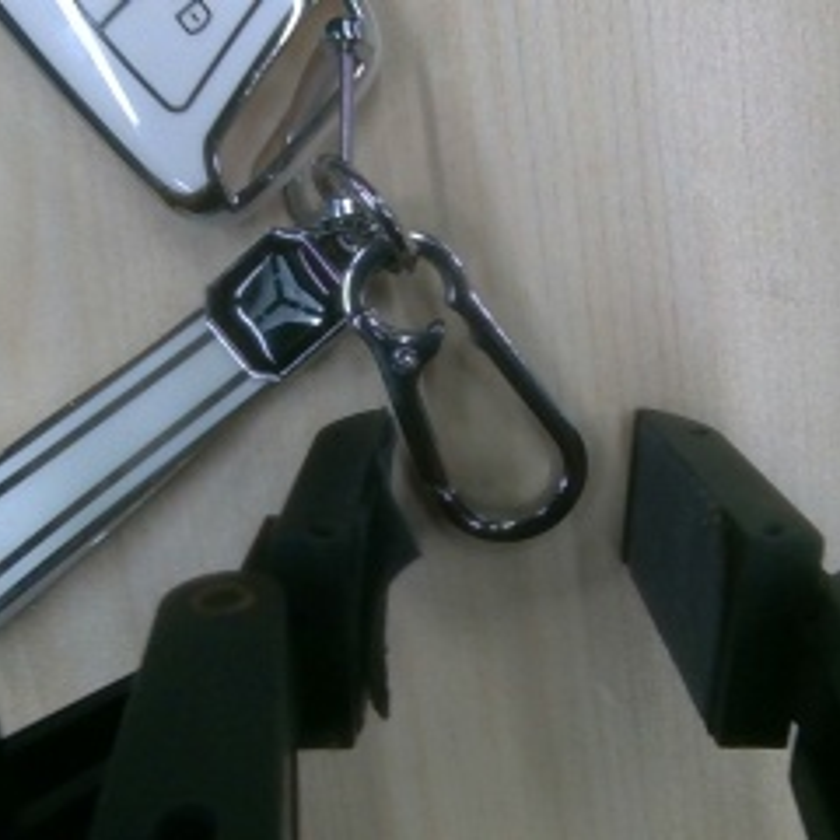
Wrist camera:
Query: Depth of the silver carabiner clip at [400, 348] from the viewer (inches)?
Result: Depth: 4.0 in.
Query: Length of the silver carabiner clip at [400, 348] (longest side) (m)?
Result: Estimated 0.046 m.
